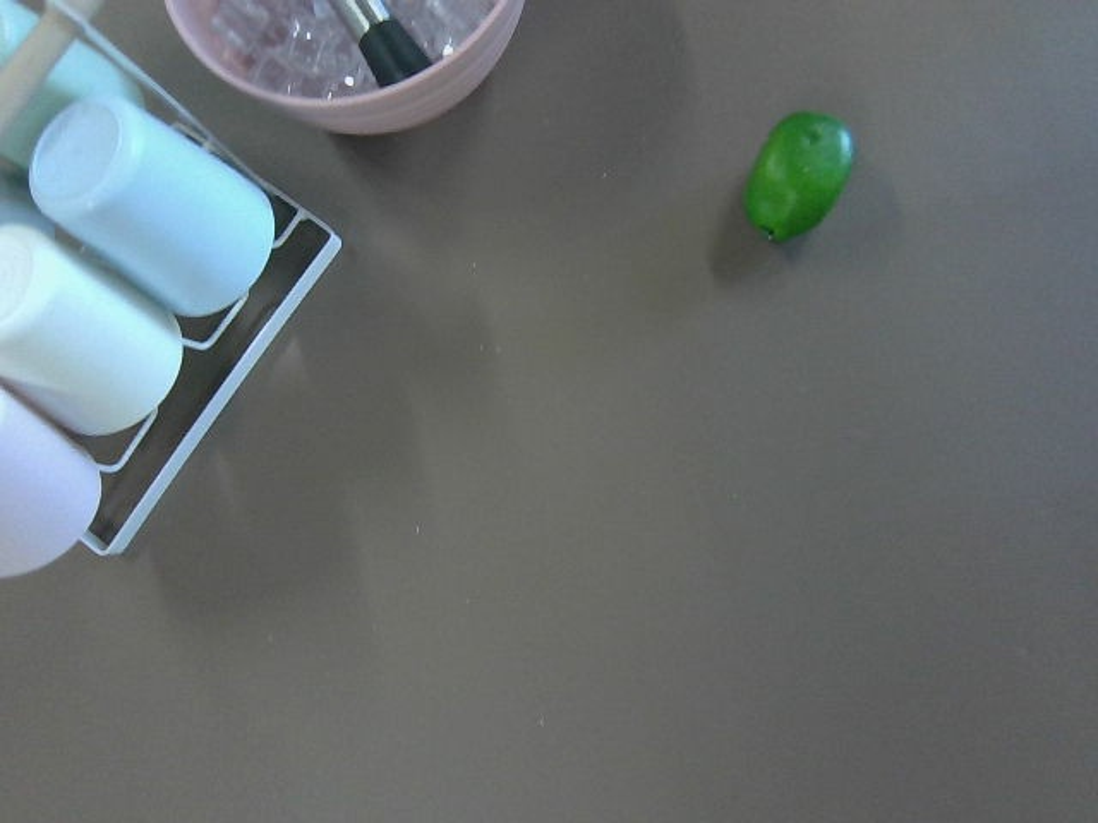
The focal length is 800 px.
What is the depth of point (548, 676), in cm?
43.3
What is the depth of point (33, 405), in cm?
35.9
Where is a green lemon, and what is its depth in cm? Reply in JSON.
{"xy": [807, 158], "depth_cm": 41.3}
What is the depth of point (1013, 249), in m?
0.437
